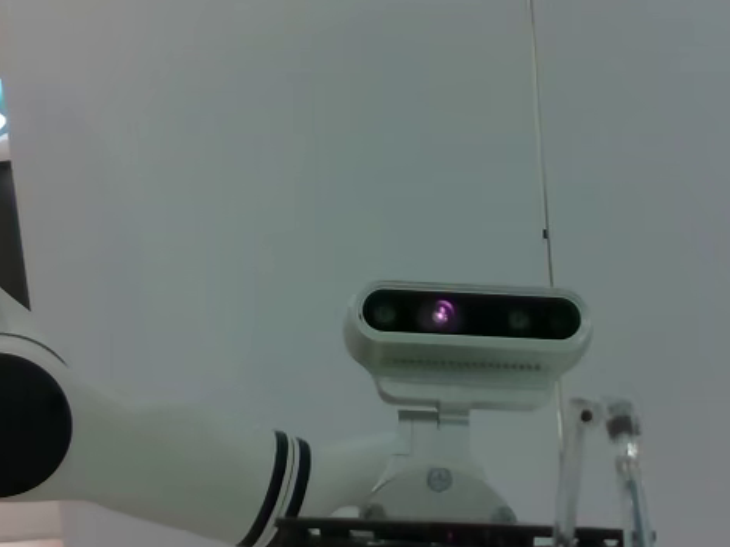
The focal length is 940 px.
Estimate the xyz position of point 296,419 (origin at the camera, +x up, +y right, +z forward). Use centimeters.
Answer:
(-11.0, -5.1, 70.4)

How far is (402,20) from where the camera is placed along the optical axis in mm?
696

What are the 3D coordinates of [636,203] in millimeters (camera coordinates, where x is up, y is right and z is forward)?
(50, 196, 678)

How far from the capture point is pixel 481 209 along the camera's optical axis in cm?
69.0

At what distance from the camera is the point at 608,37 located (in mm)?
677

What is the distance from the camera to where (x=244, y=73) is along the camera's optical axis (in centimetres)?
70.9

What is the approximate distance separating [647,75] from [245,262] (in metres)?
0.322

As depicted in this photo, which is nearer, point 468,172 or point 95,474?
point 95,474

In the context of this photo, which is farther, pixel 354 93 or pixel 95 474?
pixel 354 93

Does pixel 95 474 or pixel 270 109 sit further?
pixel 270 109

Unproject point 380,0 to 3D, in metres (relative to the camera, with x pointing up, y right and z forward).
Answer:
(0.199, 0.012, 0.697)

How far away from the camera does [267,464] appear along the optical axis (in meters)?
0.420

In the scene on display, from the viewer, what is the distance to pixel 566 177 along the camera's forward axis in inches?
26.89

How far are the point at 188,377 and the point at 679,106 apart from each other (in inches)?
16.19

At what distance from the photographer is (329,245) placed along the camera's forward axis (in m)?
0.702

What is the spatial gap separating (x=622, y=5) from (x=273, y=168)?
0.909ft

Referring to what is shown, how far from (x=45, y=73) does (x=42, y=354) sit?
1.328 feet

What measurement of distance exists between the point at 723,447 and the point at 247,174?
0.404 m

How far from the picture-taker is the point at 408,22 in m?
0.695

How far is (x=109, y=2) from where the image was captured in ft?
2.359

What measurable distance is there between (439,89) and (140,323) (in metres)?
0.284
